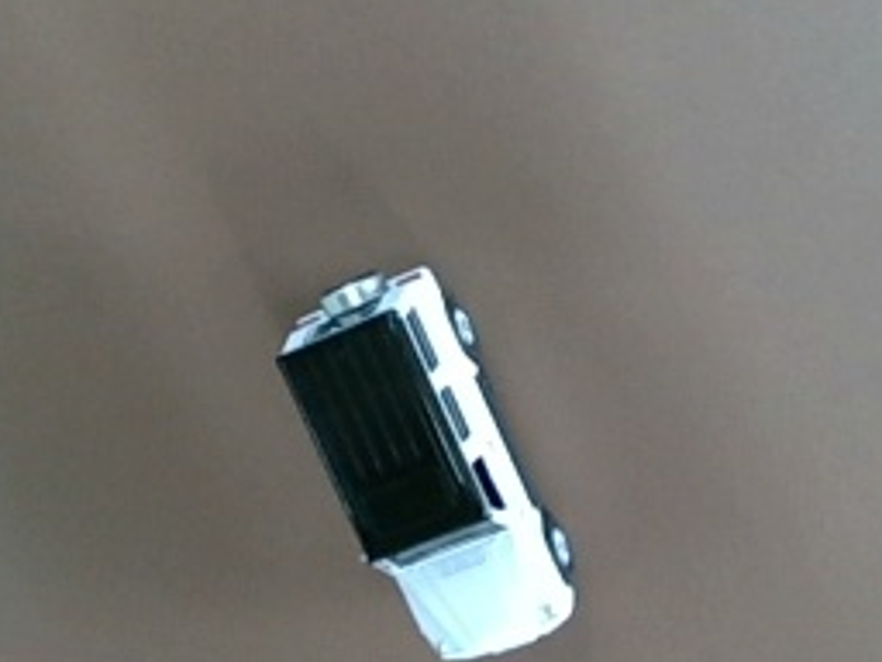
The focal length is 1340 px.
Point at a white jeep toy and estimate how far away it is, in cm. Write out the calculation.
Position in the image: (384, 377)
Endpoints: (347, 283), (511, 647)
Apparent size = √((511 - 347)² + (647 - 283)²) = 399 px
Real size ≈ 12.8 cm
Distance = focal length · real size / apparent size = 1340 · 12.8 / 399 = 43.0 cm
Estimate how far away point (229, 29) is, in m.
0.442
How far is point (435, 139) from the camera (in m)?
0.434
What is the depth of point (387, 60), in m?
0.433
